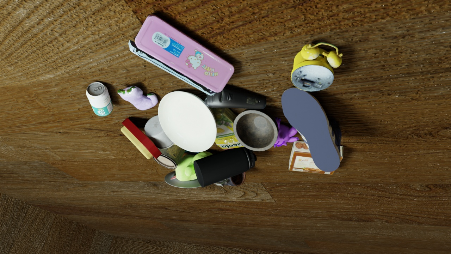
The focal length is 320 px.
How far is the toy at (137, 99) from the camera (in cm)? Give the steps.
Edges: (118, 89), (155, 105)
Actual size parallel to the image plane ≈ 10.8 cm
Size in the image = √((155 − 118)² + (105 − 89)²) = 40 px
Depth = focal length × actual size ÷ size in the image = 320 × 10.8 ÷ 40 = 86.4 cm
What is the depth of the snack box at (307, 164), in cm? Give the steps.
Edges: (290, 153), (342, 158)
Actual size parallel to the image plane ≈ 16.4 cm
Size in the image = √((342 − 290)² + (158 − 153)²) = 52 px
Depth = focal length × actual size ÷ size in the image = 320 × 16.4 ÷ 52 = 100.9 cm
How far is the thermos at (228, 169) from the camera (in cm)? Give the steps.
Edges: (196, 175), (254, 154)
Actual size parallel to the image plane ≈ 19.5 cm
Size in the image = √((254 − 196)² + (175 − 154)²) = 62 px
Depth = focal length × actual size ÷ size in the image = 320 × 19.5 ÷ 62 = 100.6 cm
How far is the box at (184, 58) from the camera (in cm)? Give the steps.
Edges: (140, 28), (228, 80)
Actual size parallel to the image plane ≈ 22.2 cm
Size in the image = √((228 − 140)² + (80 − 28)²) = 102 px
Depth = focal length × actual size ÷ size in the image = 320 × 22.2 ÷ 102 = 69.6 cm
